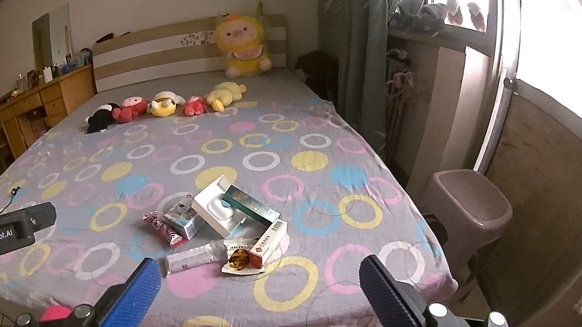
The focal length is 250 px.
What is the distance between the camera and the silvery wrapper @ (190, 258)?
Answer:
Approximately 41.5 cm.
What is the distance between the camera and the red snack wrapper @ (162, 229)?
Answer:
Approximately 46.9 cm.
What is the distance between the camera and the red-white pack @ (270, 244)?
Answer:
Approximately 41.8 cm.
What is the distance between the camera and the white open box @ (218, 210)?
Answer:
Approximately 48.1 cm.
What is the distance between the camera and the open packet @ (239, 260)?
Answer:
Approximately 41.6 cm.
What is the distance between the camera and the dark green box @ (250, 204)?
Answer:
Approximately 49.3 cm.
